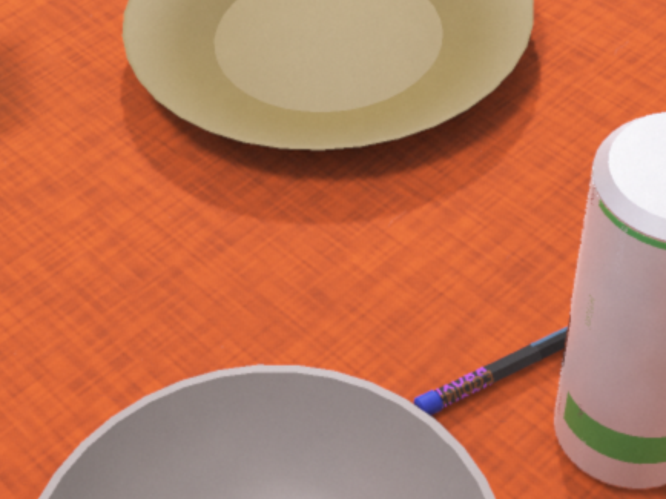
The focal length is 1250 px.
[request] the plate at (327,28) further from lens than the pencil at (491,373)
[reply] Yes
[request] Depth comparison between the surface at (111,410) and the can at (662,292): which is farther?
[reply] The surface at (111,410)
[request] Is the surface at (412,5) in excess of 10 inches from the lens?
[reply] Yes
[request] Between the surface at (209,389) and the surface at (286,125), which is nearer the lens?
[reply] The surface at (209,389)
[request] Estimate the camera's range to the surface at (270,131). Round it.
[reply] 22 inches
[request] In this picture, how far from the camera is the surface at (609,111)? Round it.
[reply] 22 inches
